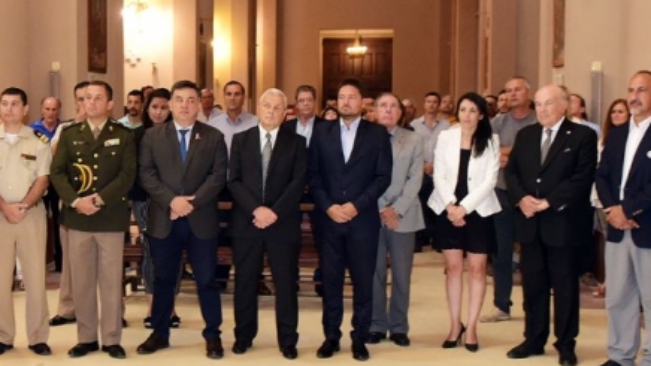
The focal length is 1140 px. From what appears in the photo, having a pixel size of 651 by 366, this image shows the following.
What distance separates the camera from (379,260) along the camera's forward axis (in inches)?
294

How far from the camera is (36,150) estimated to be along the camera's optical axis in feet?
22.5

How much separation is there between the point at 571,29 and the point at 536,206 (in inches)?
165

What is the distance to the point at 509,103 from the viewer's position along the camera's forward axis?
8687 mm

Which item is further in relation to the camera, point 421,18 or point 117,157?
point 421,18

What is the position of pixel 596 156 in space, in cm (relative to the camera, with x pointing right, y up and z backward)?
(159, 16, -679)

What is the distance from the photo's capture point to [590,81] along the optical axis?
34.3 feet

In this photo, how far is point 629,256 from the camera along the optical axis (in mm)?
6518

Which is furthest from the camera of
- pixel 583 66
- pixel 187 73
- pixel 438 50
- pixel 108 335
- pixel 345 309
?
pixel 438 50

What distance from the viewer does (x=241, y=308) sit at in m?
6.97

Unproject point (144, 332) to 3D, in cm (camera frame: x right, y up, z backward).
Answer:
(-123, -101, -762)

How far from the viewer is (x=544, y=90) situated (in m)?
6.86

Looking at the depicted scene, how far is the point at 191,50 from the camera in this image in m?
15.4

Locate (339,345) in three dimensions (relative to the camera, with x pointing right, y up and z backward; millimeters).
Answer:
(89, -1031, -7187)

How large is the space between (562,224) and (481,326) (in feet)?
4.87

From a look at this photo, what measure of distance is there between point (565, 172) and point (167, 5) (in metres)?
9.64

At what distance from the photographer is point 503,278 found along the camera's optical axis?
8.26m

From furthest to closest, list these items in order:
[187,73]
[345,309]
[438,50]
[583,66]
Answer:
[438,50] → [187,73] → [583,66] → [345,309]

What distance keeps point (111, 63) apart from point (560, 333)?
6.71 m

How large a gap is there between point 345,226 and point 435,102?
3.69 metres

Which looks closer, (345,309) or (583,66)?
(345,309)

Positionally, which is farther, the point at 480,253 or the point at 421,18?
the point at 421,18

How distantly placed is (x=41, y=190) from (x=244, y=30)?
12.9m
